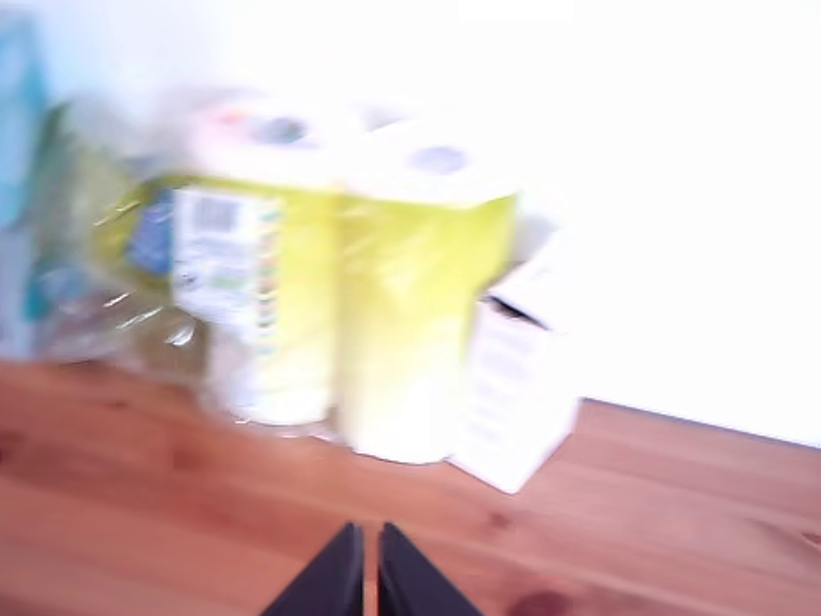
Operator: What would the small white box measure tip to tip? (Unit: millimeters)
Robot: 172 mm, roughly.
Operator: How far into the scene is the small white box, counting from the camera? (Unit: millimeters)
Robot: The small white box sits about 535 mm away.
